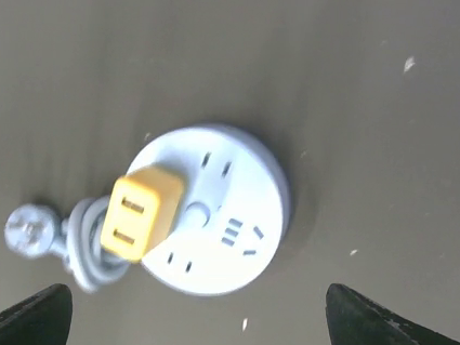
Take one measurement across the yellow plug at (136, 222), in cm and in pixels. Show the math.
Physical size ≈ 5.3 cm
Edges: (124, 258), (157, 166)
Apparent size = √((157 - 124)² + (258 - 166)²) = 98 px
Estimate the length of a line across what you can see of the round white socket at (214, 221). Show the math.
Physical size ≈ 9.9 cm
Edges: (199, 125), (225, 292)
Apparent size = √((225 - 199)² + (292 - 125)²) = 169 px
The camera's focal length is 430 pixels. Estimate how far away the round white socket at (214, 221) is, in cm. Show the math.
Distance = focal length × physical size / apparent size = 430 × 9.9 / 169 = 25.2 cm
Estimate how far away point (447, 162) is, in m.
0.226
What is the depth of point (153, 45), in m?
0.257
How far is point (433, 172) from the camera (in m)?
0.230
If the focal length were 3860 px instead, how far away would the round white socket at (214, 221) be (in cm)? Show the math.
Distance = focal length × physical size / apparent size = 3860 × 9.9 / 169 = 226.1 cm
